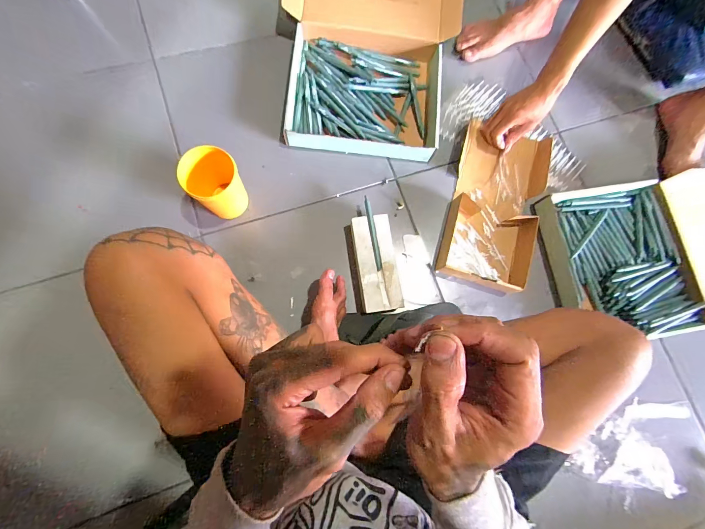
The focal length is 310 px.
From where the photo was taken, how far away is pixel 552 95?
22.61 inches

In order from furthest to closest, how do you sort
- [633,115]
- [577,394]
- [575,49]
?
[633,115] → [575,49] → [577,394]

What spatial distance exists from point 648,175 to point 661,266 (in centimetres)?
27.9

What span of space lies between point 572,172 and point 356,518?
74.6cm

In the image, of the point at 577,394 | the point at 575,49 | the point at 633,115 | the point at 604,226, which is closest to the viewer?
the point at 577,394

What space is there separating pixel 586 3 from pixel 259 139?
0.611 meters

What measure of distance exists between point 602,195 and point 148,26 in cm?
100.5

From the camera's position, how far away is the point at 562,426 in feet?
1.579

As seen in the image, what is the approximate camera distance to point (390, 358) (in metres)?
0.197

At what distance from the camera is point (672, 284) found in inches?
22.94

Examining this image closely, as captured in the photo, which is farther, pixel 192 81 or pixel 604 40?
pixel 604 40

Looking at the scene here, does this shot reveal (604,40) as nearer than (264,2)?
No

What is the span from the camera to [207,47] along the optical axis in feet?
2.152

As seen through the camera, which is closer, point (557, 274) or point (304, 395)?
point (304, 395)

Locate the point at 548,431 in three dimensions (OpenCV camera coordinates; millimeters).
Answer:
(311, 265, 489)

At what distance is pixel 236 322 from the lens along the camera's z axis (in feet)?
1.190

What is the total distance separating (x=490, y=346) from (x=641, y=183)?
0.716 metres

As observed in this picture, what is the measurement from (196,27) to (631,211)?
98.6 cm

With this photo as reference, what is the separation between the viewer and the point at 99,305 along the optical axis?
1.026 ft

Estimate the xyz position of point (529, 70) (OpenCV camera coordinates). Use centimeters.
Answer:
(39.5, -43.4, 68.8)

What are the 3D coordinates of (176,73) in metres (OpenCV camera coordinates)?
(-0.364, -0.395, 0.639)

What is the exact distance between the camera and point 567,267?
24.15 inches

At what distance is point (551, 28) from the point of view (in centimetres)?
68.3
